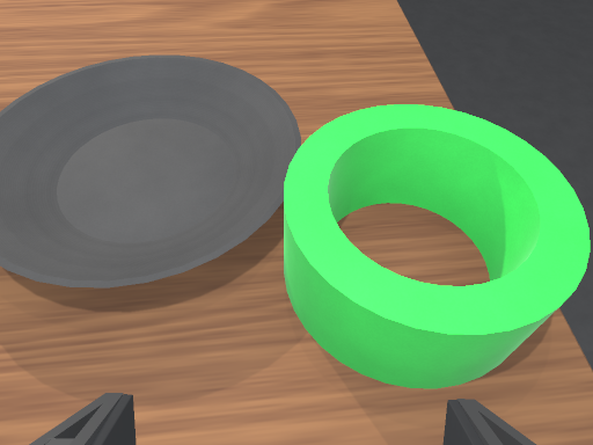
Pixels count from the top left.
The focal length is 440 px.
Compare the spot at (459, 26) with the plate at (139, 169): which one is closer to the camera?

the plate at (139, 169)

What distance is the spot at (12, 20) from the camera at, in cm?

32.6 cm

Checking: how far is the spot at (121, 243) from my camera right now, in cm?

19.7 cm

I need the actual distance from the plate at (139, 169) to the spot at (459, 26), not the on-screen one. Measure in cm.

202.1 cm

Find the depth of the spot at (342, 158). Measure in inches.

6.9 in

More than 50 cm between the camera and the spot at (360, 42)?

no

